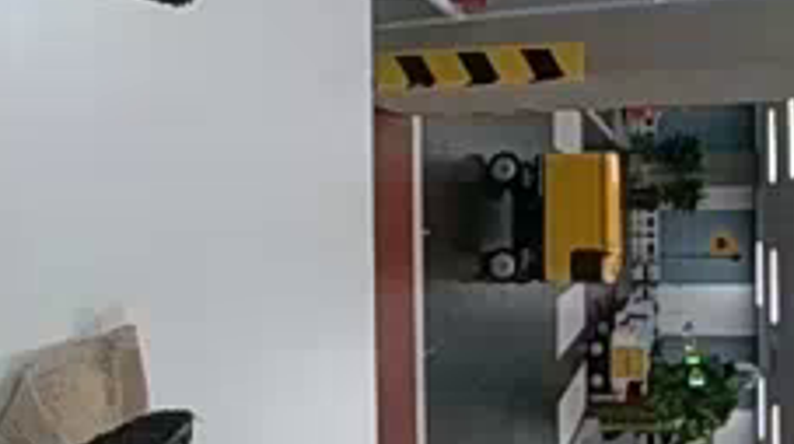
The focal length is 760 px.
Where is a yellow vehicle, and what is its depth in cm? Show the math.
Pixel: (564, 187)
Endpoints: (552, 155), (552, 281)
Size in pixels = 281 − 155 = 126 px
Actual size ≈ 69.4 cm
Distance = focal length × actual size ÷ size in pixels = 760 × 69.4 ÷ 126 = 418.6 cm
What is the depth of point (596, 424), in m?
8.487
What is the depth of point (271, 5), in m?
0.477
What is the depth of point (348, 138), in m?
0.586
